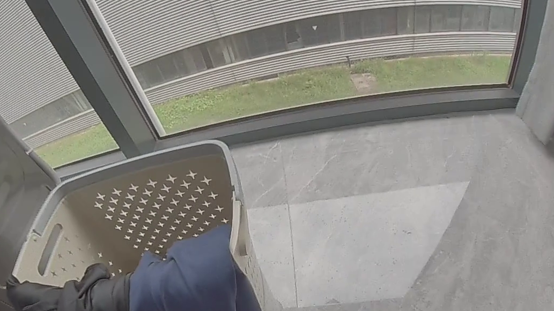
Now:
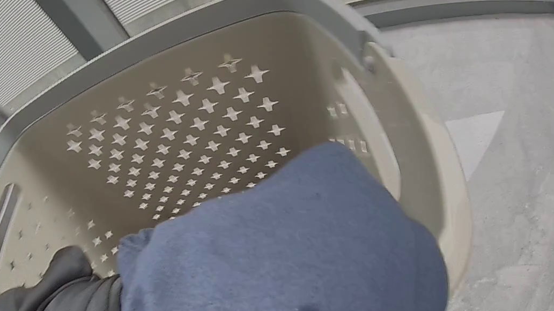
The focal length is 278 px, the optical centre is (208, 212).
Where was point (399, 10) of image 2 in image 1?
[359, 113]
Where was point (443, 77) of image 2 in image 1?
[378, 175]
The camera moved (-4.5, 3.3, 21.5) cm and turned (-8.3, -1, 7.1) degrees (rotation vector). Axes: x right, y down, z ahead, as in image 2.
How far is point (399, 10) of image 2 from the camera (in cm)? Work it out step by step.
In image 1: (359, 113)
Lens distortion: too large to triangulate
Estimated depth ≈ 54.8 cm
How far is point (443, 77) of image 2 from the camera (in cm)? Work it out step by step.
In image 1: (378, 175)
Lens distortion: too large to triangulate
Estimated depth ≈ 46.1 cm
